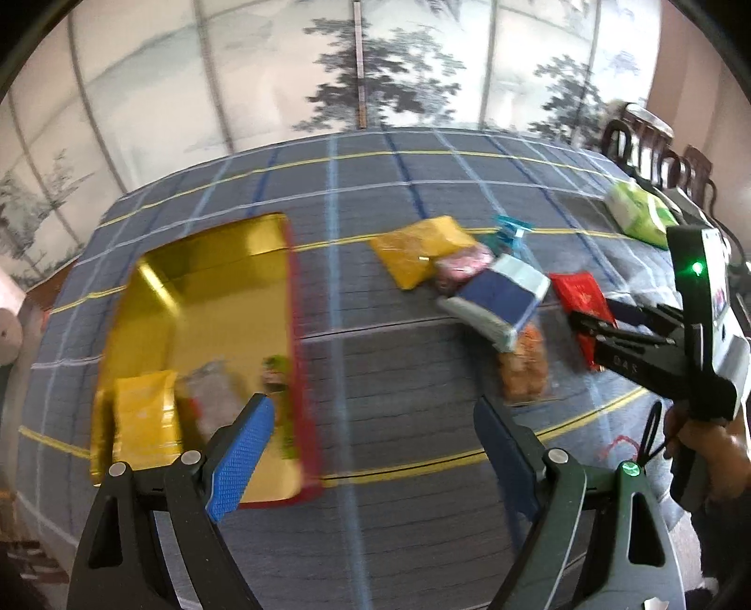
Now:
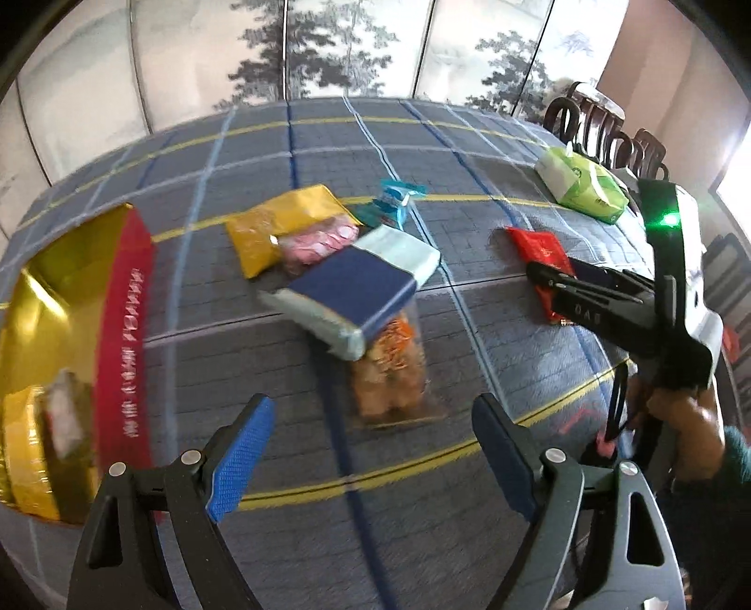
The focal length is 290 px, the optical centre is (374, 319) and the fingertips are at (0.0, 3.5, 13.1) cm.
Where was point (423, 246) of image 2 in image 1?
[536, 272]
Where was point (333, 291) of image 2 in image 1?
[490, 303]
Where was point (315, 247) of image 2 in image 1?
[465, 269]
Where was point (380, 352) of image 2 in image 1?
[521, 349]
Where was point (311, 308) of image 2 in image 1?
[481, 312]
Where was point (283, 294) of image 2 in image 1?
[458, 301]
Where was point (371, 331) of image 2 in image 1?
[518, 332]
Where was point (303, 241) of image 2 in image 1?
[456, 264]
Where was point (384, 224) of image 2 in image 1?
[504, 252]
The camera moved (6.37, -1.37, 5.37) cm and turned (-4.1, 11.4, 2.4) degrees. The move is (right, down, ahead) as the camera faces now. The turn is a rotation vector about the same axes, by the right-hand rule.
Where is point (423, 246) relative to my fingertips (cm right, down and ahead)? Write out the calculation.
In image 1: (536, 272)
Lens distortion: too large to triangulate
Depth ≈ 20.1 cm
Right of the camera ≈ 3.5 cm
Down from the camera ≈ -5.2 cm
From the fingertips = (right, down, depth) − fingertips = (3.5, -5.2, 20.1) − (0.0, 3.5, 13.1) = (3.5, -8.7, 7.0) cm
Is that point where the fingertips would close? no
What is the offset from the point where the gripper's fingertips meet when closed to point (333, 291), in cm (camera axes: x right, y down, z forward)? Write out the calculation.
In image 1: (490, 303)
Lens distortion: too large to triangulate
Depth ≈ 15.2 cm
Right of the camera = (x − centre x) × depth / focal length = (333 − 374) × 15.2 / 290 = -2.1 cm
Down from the camera = (y − centre y) × depth / focal length = (291 − 319) × 15.2 / 290 = -1.5 cm
From the fingertips = (right, down, depth) − fingertips = (-2.1, -1.5, 15.2) − (0.0, 3.5, 13.1) = (-2.1, -5.0, 2.1) cm
Is that point where the fingertips would close? no
